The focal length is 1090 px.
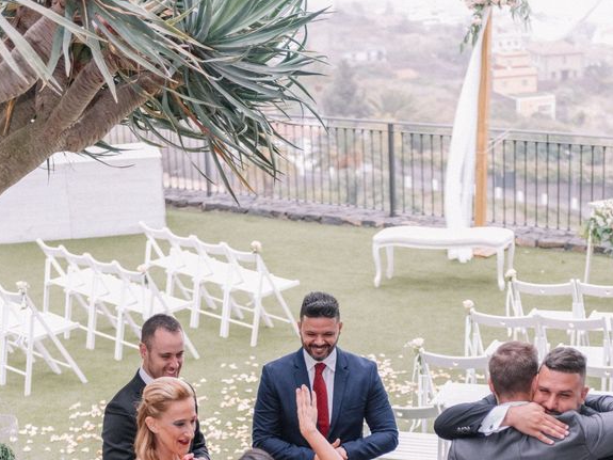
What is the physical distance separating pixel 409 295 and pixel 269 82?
5770 mm

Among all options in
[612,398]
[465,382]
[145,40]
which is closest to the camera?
[612,398]

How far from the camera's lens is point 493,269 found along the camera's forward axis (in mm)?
11432

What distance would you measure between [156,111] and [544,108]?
78.5 feet

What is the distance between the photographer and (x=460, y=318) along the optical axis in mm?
9893

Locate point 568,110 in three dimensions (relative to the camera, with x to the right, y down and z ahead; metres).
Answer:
(6.90, -3.14, 28.71)

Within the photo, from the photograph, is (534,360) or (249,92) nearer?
(534,360)

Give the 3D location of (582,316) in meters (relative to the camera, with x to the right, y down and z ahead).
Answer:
(2.08, 0.65, 8.24)

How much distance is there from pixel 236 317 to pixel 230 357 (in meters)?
1.16

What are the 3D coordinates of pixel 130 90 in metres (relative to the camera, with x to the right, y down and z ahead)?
(-0.81, -0.64, 5.03)

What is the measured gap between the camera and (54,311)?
35.0 ft

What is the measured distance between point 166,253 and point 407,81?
20005mm

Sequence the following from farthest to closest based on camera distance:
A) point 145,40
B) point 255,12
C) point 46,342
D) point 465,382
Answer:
point 46,342, point 465,382, point 255,12, point 145,40

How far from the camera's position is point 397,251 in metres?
12.3

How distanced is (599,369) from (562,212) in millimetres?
22659

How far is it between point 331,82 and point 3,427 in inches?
1100

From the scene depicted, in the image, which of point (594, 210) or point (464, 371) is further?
point (594, 210)

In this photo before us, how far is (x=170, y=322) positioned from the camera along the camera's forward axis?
4.52m

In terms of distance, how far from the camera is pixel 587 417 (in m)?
3.61

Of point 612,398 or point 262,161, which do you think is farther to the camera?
point 262,161

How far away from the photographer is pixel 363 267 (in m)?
11.7

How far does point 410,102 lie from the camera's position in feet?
102

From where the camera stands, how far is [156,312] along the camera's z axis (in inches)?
367
